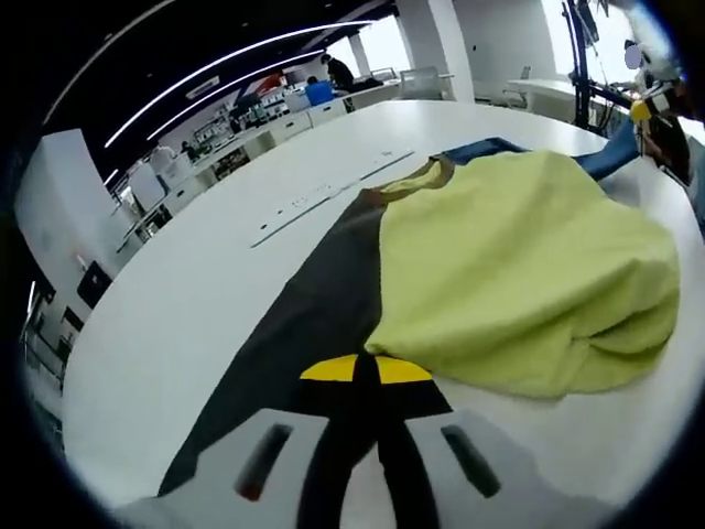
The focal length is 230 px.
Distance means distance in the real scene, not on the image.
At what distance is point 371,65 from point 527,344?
623.8 centimetres

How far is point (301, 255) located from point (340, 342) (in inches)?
4.76

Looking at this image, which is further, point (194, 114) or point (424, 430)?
point (194, 114)

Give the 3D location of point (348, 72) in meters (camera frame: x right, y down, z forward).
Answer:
(-0.264, -3.410, 3.238)

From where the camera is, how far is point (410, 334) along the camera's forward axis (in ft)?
0.393

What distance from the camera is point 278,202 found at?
348 mm

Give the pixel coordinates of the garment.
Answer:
(517,276)

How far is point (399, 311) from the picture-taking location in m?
0.136

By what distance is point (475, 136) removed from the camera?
1.143ft

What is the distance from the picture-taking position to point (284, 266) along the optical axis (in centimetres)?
22.7

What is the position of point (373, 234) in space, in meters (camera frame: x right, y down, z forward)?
(0.010, -0.022, 0.203)

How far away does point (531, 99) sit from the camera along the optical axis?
1.298 meters

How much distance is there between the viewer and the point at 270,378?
0.422 ft

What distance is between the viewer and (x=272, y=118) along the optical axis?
4149mm

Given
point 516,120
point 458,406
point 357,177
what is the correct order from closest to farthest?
point 458,406 → point 357,177 → point 516,120

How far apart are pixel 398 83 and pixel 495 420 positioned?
2999mm

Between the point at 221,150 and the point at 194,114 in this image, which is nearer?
the point at 221,150

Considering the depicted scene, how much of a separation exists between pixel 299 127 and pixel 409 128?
1.784 m
